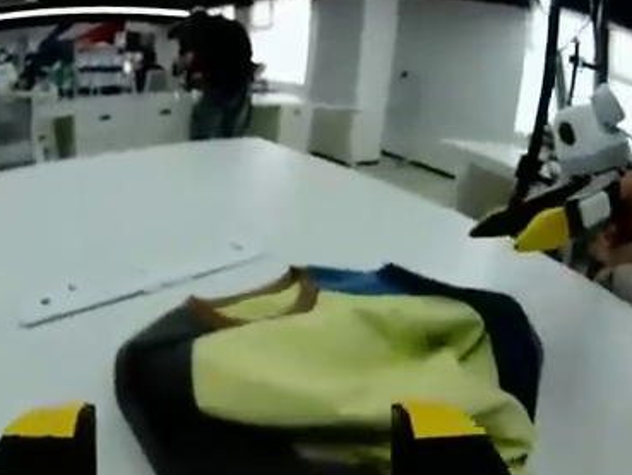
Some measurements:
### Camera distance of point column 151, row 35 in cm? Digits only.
406

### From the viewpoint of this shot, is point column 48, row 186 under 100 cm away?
yes

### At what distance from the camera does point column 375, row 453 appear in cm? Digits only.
19

